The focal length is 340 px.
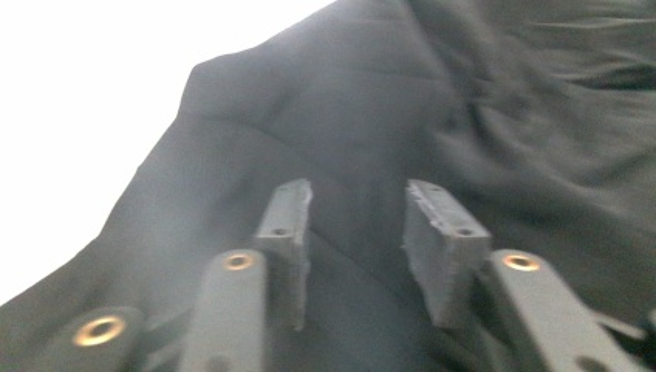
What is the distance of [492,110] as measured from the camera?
175mm

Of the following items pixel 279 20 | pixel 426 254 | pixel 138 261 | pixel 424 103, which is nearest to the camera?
pixel 426 254

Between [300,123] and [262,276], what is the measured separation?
0.117 m

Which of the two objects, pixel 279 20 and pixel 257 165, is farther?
pixel 279 20

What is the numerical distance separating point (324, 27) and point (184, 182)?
11.9 centimetres

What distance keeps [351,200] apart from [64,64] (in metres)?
0.212

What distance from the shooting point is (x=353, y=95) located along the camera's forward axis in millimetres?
175

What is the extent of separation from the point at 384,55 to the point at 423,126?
0.164ft

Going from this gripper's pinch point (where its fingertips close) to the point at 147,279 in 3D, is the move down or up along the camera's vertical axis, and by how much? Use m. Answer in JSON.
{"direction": "down", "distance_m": 0.026}

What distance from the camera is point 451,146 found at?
0.534ft

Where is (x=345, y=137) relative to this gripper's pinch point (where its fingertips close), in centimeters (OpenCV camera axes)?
(0.0, -3.0, 5.2)

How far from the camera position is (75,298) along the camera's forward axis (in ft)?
0.375

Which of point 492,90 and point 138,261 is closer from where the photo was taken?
point 138,261

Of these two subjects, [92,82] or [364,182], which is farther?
[92,82]

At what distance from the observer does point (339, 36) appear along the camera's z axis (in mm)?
194

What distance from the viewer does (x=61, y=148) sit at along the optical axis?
18.2cm

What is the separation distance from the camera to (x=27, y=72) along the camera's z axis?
0.700 feet

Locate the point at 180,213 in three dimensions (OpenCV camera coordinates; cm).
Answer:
(-6.1, 1.1, 14.0)

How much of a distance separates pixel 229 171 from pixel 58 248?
0.085m

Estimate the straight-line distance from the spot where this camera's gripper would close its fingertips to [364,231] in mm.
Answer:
26

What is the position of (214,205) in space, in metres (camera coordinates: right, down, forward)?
(-0.048, 0.008, 0.142)

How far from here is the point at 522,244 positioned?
0.130 m

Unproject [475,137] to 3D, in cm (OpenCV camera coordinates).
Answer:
(7.4, -2.4, 16.7)

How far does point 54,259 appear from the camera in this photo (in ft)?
0.488

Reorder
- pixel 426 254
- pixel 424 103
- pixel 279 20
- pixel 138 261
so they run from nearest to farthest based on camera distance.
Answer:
pixel 426 254
pixel 138 261
pixel 424 103
pixel 279 20

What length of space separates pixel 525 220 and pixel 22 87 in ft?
0.946

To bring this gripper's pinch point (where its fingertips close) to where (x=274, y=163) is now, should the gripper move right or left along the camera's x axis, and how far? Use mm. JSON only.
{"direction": "left", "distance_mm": 34}
